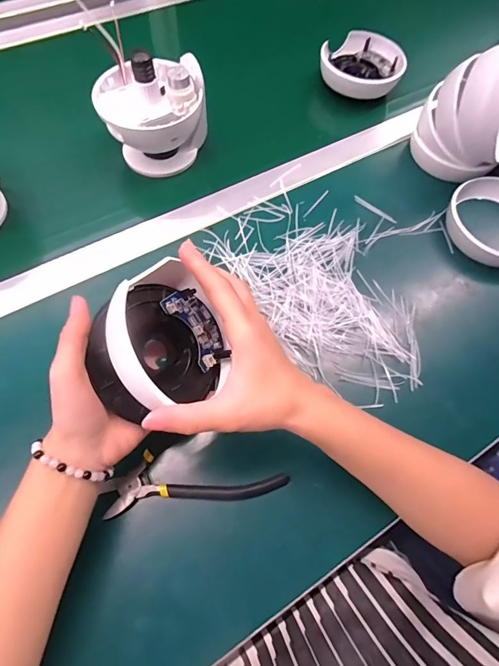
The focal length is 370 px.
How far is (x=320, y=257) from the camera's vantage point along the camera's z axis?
1.353 feet

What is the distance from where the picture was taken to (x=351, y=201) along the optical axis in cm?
45.2

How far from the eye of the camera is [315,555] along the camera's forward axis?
0.954 feet

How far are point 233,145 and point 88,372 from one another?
1029 millimetres

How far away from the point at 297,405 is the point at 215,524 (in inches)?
5.33

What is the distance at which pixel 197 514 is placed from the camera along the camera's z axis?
11.78 inches

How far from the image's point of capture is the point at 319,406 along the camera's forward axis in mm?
245

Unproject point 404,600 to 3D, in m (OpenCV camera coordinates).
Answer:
(0.138, 0.238, 0.328)

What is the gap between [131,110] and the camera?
1.315 feet

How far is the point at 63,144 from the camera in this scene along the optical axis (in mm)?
704

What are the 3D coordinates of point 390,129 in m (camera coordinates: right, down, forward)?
(0.192, -0.277, 0.501)

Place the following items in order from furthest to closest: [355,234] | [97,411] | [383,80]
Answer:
[383,80], [355,234], [97,411]

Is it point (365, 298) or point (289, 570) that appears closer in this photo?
point (289, 570)

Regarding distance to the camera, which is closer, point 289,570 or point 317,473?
point 289,570

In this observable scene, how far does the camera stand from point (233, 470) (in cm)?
31.8

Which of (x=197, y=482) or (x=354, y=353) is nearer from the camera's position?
(x=197, y=482)

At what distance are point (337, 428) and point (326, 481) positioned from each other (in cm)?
8.9

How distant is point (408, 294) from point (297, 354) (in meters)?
0.146

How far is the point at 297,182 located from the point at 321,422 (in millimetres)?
328

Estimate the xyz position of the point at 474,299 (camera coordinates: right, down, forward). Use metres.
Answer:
(0.248, -0.037, 0.407)

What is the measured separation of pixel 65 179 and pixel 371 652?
855 mm

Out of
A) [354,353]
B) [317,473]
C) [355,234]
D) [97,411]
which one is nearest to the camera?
[97,411]

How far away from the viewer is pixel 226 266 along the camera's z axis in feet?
1.318
